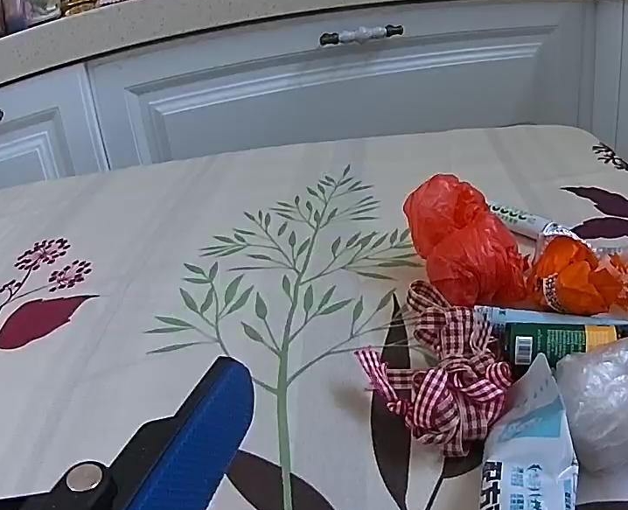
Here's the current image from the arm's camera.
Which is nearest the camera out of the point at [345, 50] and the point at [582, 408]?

point at [582, 408]

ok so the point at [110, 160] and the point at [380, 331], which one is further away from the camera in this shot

point at [110, 160]

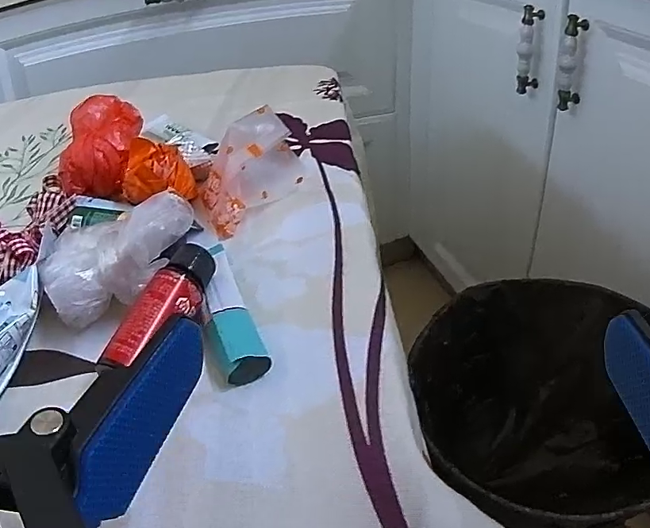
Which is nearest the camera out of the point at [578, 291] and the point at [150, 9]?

point at [578, 291]

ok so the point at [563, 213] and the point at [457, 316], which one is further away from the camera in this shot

point at [563, 213]

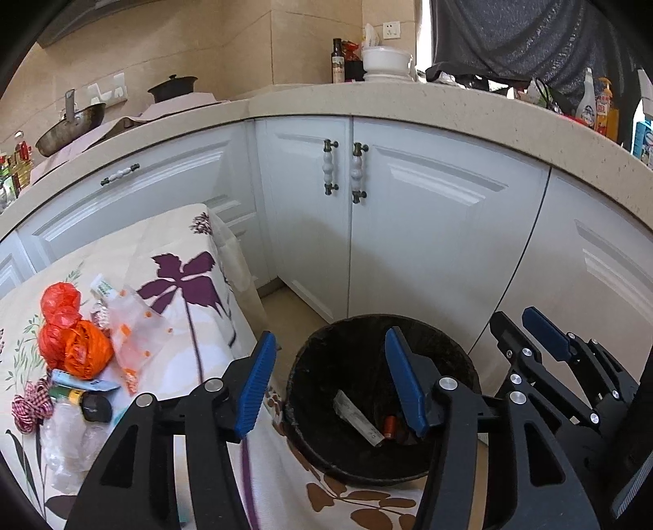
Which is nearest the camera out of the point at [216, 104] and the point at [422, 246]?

point at [422, 246]

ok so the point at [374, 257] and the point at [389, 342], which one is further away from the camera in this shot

point at [374, 257]

